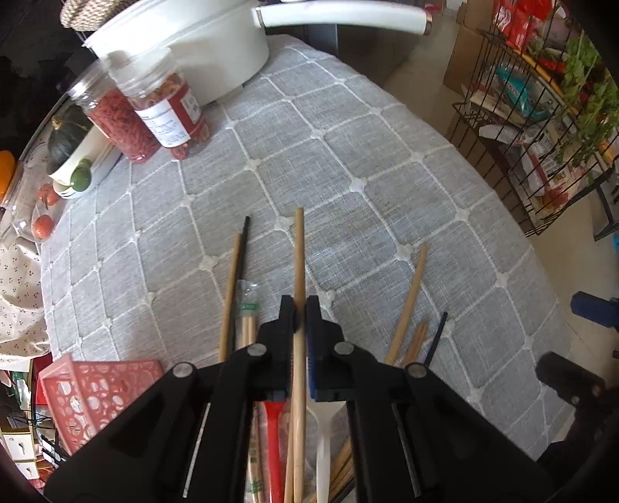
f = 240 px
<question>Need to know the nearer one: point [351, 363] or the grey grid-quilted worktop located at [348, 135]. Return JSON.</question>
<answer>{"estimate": "point [351, 363]"}</answer>
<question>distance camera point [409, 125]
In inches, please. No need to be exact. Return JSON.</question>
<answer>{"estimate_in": 9}</answer>
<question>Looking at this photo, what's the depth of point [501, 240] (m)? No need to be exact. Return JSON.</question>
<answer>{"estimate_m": 0.17}</answer>
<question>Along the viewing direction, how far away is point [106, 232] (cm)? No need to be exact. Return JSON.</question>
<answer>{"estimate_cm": 23}</answer>
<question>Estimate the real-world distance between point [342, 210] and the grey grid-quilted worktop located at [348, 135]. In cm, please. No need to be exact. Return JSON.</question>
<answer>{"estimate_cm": 9}</answer>
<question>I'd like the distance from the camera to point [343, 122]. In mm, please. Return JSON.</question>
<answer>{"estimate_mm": 239}</answer>
